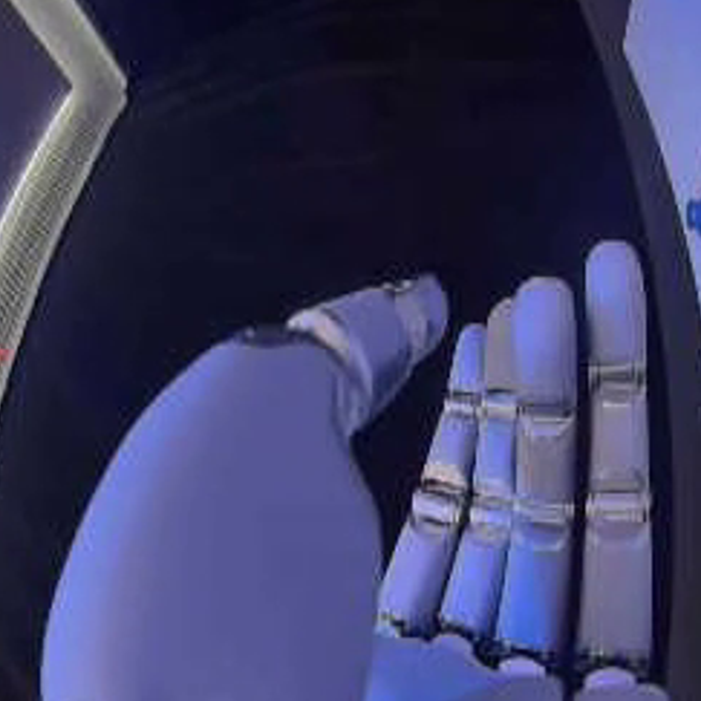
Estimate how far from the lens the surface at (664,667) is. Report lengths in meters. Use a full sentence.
The estimated depth of the surface at (664,667) from the camera is 0.21 m.
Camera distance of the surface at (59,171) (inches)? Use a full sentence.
Measured from the camera, the surface at (59,171) is 56 in away.
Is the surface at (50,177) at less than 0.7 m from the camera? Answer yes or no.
no
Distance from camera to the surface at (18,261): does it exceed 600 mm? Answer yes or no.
yes
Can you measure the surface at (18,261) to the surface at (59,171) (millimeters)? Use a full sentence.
The surface at (59,171) lies at a distance from the surface at (18,261) of about 437 mm.
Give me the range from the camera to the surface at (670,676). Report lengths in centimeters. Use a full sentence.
The surface at (670,676) appears at a camera distance of 20 cm.
